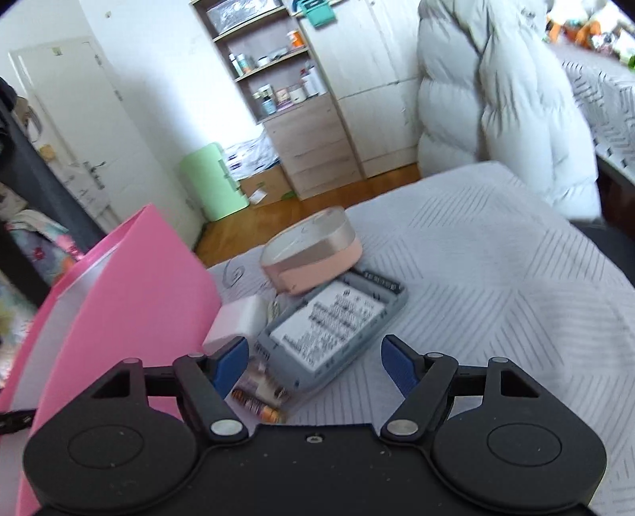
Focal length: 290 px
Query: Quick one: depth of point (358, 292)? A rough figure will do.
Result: 18 cm
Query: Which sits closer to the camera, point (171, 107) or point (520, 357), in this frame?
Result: point (520, 357)
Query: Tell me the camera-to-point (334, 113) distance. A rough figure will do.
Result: 159 cm
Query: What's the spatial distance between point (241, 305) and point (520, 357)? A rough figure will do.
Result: 18 cm
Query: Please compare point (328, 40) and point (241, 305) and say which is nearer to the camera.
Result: point (241, 305)
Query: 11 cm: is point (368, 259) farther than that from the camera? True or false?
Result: true
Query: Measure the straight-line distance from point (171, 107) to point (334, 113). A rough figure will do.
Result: 118 cm
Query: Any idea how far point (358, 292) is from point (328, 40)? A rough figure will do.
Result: 164 cm
